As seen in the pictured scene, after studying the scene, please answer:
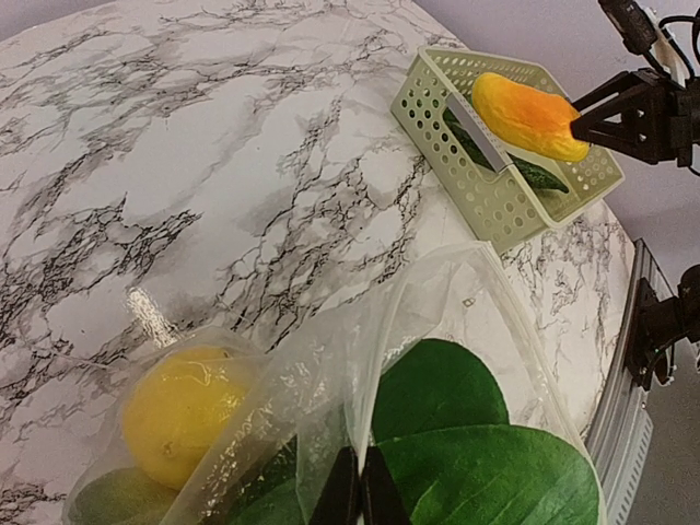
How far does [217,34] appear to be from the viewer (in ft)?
1.043

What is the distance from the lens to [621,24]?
19.0 cm

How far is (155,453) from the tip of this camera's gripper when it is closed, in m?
0.085

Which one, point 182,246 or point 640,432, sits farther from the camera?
point 640,432

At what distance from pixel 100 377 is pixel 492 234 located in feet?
1.067

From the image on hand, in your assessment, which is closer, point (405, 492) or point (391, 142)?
point (405, 492)

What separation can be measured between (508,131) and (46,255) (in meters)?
0.364

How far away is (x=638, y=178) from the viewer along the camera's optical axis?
0.501 metres

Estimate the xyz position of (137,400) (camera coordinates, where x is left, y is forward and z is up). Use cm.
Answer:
(8.9, 12.5, -5.3)

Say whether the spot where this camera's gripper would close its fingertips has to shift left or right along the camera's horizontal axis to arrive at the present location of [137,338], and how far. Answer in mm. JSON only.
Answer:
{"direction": "left", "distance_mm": 131}

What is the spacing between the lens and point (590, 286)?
0.405 metres

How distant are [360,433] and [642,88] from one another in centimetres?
30.8

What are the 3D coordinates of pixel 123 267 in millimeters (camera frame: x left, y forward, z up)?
(148, 201, 2)

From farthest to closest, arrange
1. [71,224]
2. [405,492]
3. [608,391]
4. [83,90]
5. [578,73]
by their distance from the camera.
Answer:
[578,73]
[608,391]
[83,90]
[71,224]
[405,492]

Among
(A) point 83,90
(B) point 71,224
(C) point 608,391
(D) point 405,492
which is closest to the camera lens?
(D) point 405,492

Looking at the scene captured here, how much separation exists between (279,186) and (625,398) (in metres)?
0.456

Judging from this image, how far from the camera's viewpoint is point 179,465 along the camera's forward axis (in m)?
0.119

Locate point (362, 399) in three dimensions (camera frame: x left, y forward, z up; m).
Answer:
(-0.002, 0.105, -0.038)

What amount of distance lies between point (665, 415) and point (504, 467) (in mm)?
539

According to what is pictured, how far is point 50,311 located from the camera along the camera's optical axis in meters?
0.170

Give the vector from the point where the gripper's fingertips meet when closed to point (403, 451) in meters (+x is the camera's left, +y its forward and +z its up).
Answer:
(-0.012, 0.003, 0.001)

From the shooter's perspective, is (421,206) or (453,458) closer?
(453,458)

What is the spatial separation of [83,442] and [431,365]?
0.634 ft

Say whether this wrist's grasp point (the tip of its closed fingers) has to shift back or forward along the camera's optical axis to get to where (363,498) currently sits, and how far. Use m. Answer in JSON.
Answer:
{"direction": "back", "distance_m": 0.019}

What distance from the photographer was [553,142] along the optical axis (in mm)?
267

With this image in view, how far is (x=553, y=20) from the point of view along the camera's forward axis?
17.85 inches

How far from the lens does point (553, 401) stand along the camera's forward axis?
303mm
